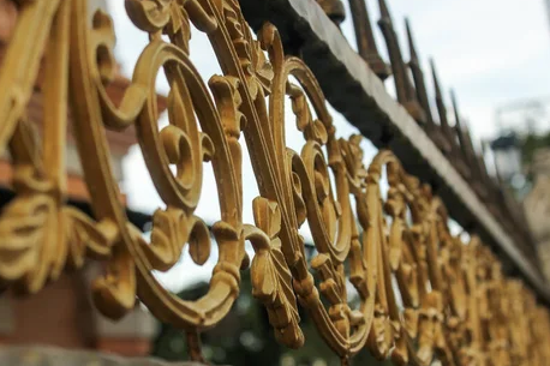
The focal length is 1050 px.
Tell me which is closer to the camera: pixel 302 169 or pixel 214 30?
pixel 214 30

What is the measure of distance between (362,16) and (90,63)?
1110mm

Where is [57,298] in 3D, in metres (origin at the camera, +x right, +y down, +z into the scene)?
(-1.71, 0.91, 8.25)

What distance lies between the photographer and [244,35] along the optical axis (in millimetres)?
1135

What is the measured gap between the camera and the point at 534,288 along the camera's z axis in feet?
12.7

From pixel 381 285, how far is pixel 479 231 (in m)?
1.26

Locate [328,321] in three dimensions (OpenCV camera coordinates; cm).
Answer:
(6, 16, 123)

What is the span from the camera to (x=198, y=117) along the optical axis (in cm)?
98

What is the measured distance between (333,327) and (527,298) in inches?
98.8

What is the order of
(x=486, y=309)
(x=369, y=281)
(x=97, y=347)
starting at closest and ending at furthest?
(x=369, y=281), (x=486, y=309), (x=97, y=347)

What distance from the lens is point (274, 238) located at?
3.49 feet

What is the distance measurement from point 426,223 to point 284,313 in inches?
37.3

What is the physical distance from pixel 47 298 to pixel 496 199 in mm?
5500

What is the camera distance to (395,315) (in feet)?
5.24

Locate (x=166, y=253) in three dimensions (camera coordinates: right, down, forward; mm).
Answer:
(-81, 53, 782)

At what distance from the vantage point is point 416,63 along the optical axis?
2.20 m

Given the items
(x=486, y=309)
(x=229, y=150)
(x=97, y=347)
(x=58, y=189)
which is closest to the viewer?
(x=58, y=189)

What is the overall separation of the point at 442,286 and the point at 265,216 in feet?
3.31

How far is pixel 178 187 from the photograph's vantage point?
84cm

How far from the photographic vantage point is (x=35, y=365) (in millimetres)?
527

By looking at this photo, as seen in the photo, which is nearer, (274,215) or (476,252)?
(274,215)

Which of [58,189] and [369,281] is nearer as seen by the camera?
[58,189]

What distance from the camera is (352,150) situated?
61.4 inches
